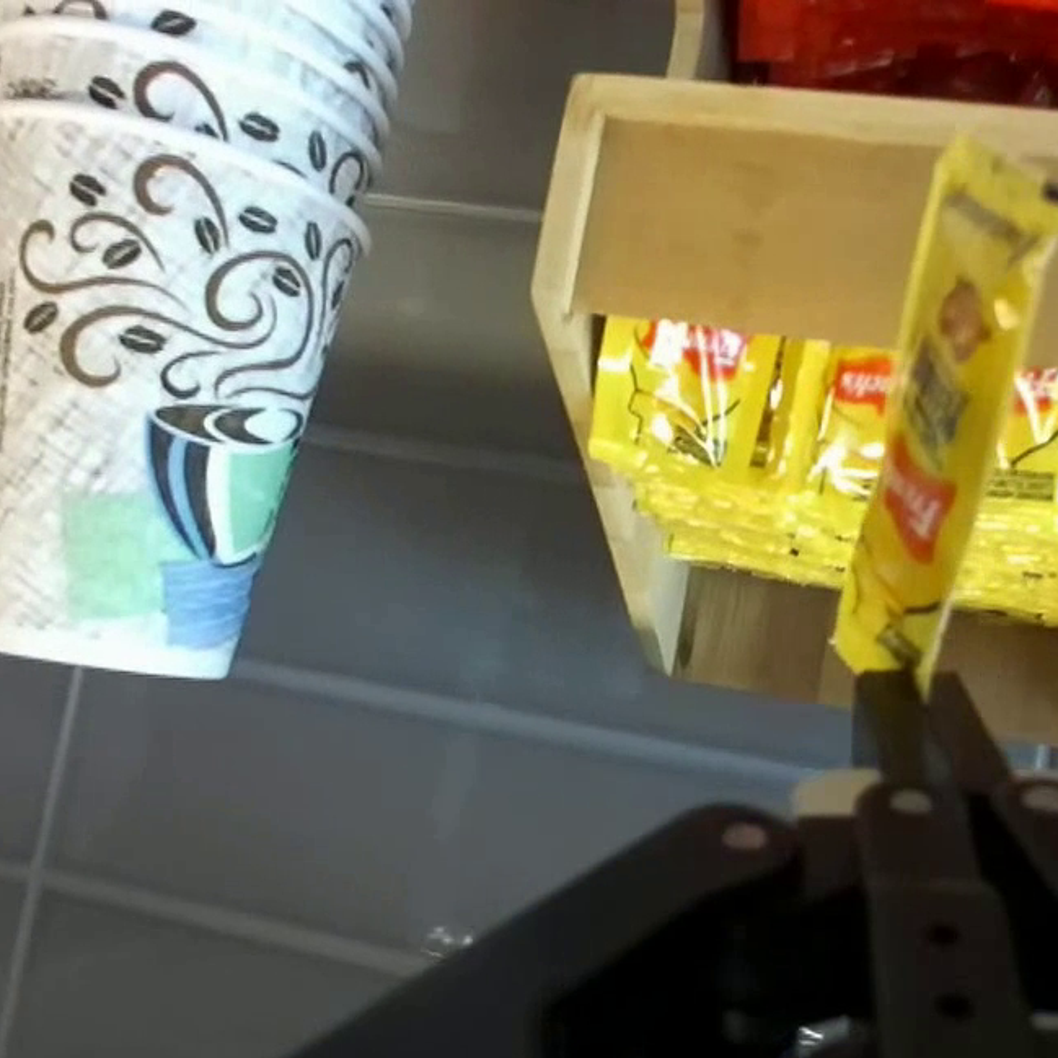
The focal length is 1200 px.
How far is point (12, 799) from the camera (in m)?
0.517
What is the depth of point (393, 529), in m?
0.493
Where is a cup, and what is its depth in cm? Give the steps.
Position in the image: (162, 258)
Opposite edges: (113, 667), (180, 131)
Apparent size = sqrt((180 - 113)^2 + (667 - 131)^2) = 540 px
Actual size: about 11.5 cm
Depth = focal length * actual size / apparent size = 1200 * 11.5 / 540 = 25.6 cm
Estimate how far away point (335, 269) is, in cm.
28.5
